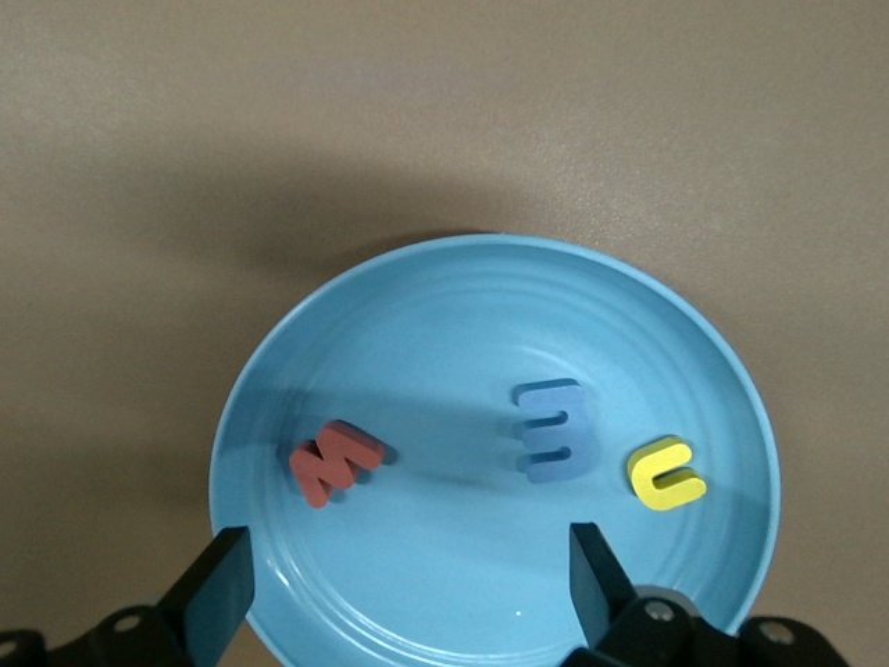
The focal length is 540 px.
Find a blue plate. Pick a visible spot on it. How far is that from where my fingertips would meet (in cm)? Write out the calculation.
Where the fingertips would meet: at (412, 531), depth ≈ 16.4 cm
Blue plate: at (278, 403), depth ≈ 19.3 cm
Forward = object depth − fingertip depth = 19.3 − 16.4 = 2.9 cm
Right of the fingertips ≈ -5.0 cm
Down from the fingertips ≈ -3.5 cm
Distance = √(forward² + right² + down²) = √(2.9² + (-5.0)² + (-3.5)²) = 6.8 cm
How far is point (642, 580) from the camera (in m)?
0.21
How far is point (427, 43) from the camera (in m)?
0.18
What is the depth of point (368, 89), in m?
0.18
